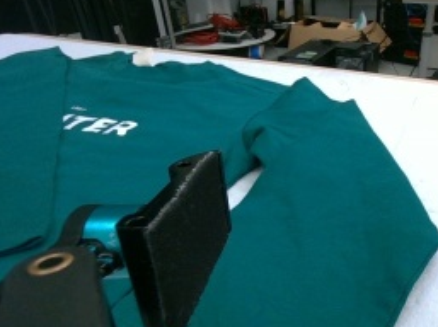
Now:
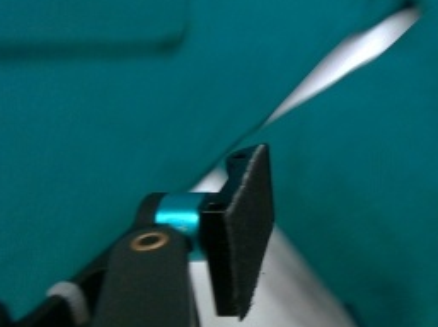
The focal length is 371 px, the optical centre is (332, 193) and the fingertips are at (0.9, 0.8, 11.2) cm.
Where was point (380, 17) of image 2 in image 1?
[234, 177]
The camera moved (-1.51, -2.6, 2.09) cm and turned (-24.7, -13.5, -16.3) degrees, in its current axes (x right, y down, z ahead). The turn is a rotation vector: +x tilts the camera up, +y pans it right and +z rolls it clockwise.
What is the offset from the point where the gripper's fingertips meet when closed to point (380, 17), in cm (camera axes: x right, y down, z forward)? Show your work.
Same point in image 1: (234, 177)
Lens distortion: small
With the camera's turn undone = (234, 177) rotated by (24.7, 13.5, 16.3) degrees = (351, -11)
Disparity in x = 351 - 380 = -29 px
Pixels from centre = 351 - 332 = 19 px
Depth = (focal length * move right - pixels from centre * move ahead) / disparity = (371 * (-1.51) - 19 * 2.09) / (-29) = (-560.21 - 39.71) / (-29) = -599.92 / (-29) = 20.7 cm
Right of the camera = (x - centre x) * depth / focal length = (380 - 332) * 20.7 / 371 = 2.7 cm
Down from the camera = (y - centre y) * depth / focal length = (17 - 193) * 20.7 / 371 = -9.8 cm
From the fingertips = (right, down, depth) - fingertips = (2.7, -9.8, 20.7) - (0.9, 0.8, 11.2) = (1.8, -10.6, 9.5) cm
If I closed now, would that point be between the fingertips? no
